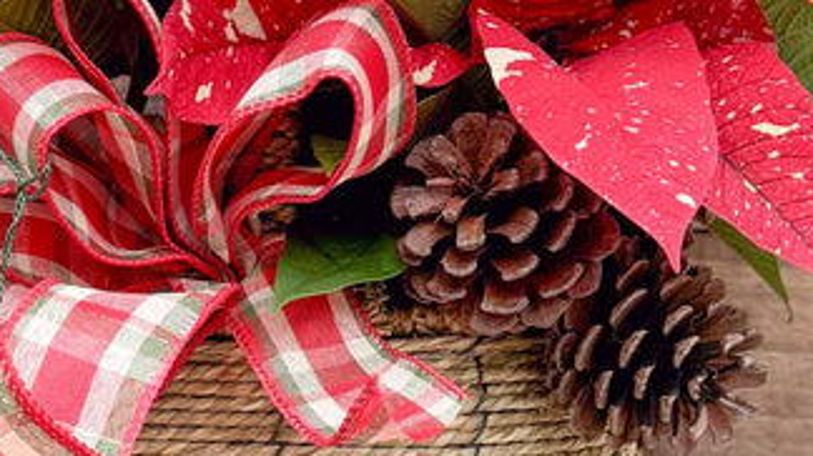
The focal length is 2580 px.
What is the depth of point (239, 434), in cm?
84.0
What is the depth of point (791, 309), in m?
1.101
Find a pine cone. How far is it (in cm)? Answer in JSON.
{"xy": [498, 229], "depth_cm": 80.2}
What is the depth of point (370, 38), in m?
0.780
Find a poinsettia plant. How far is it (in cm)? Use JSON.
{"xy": [262, 33], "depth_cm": 80.7}
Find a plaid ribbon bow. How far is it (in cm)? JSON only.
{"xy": [111, 259], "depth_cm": 81.6}
